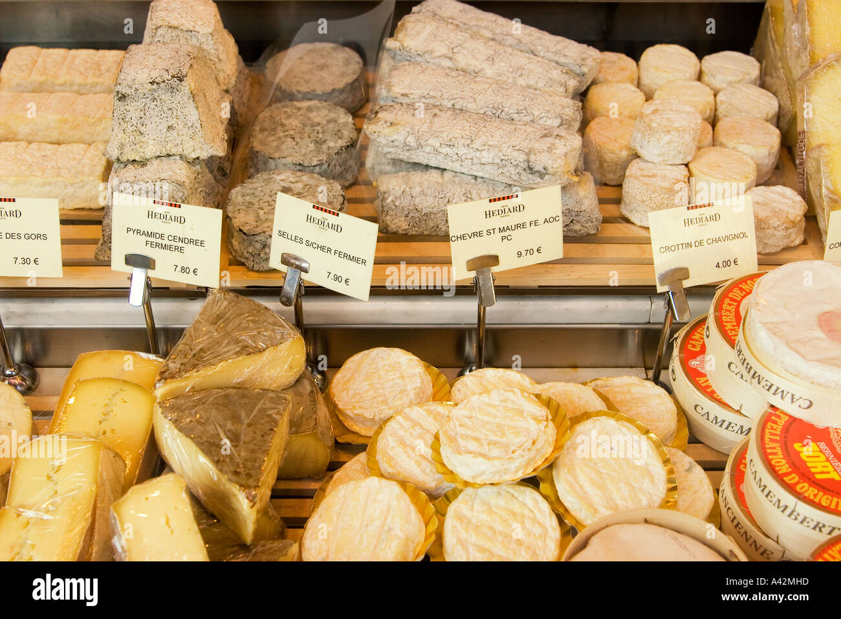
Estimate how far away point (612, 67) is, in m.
0.625
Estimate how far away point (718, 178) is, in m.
0.521
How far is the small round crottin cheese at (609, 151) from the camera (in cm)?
55.5
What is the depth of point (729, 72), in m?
0.613
